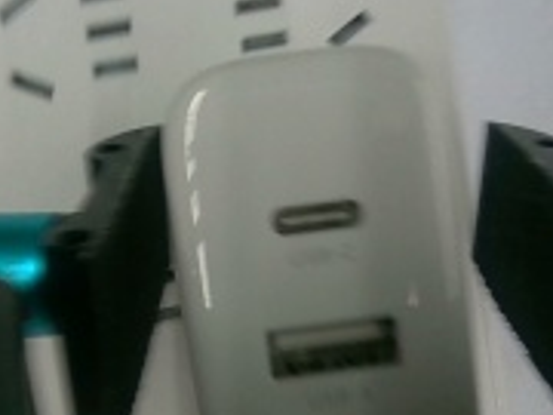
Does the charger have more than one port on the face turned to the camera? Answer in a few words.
Yes, it does.
Quick one: depth of the small white rounded charger block at (321, 293)?
84 millimeters
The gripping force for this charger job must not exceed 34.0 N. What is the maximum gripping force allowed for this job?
The maximum gripping force allowed is 34.0 N.
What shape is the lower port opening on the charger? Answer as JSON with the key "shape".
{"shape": "rectangle"}
Which lies at the greater depth: the spot at pixel (118, 115) or the spot at pixel (428, 139)?
The spot at pixel (118, 115)
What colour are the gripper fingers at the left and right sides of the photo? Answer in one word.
Black
